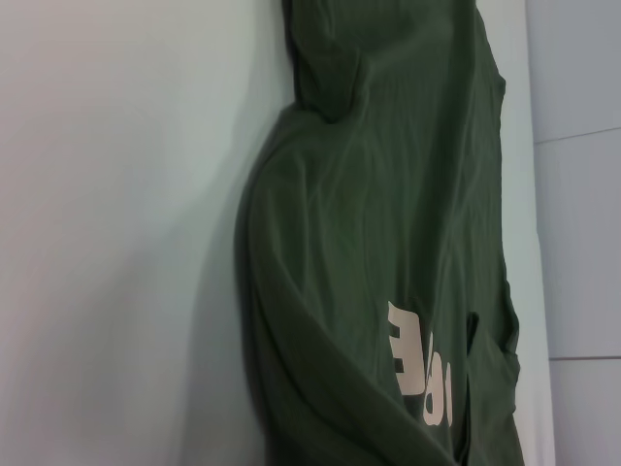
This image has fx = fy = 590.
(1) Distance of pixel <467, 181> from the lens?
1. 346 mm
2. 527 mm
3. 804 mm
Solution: 2. 527 mm
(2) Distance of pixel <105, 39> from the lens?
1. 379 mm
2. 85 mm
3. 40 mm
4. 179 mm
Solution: 4. 179 mm
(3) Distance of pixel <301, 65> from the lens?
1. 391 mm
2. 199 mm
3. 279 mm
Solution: 3. 279 mm
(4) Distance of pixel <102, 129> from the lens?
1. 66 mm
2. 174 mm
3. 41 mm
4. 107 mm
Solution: 2. 174 mm
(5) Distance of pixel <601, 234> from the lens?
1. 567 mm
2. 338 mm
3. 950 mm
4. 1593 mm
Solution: 3. 950 mm
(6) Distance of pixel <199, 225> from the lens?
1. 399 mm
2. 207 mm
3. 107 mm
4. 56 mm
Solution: 2. 207 mm
